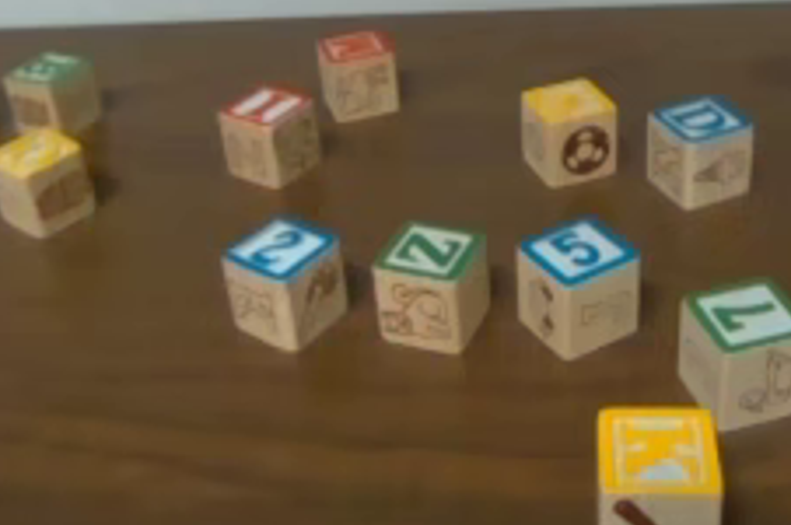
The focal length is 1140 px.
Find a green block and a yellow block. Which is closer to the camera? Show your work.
Green block: pixel (435, 250), depth ≈ 37.4 cm
Yellow block: pixel (659, 439), depth ≈ 28.9 cm
Comparison: 28.9 < 37.4
Closer: yellow block
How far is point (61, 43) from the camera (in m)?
0.632
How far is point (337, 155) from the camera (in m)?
0.496
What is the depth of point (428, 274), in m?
0.365
